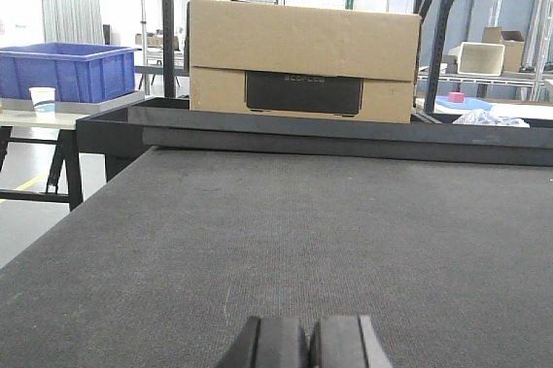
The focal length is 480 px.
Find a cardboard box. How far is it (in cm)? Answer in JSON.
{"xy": [302, 63], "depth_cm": 94.4}
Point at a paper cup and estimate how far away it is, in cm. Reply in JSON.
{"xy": [42, 98], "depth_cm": 136.4}
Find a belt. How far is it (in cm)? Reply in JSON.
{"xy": [389, 222], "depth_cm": 64.0}
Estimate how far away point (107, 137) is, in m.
1.313
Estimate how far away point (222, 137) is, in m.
0.956
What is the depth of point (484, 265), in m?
0.532
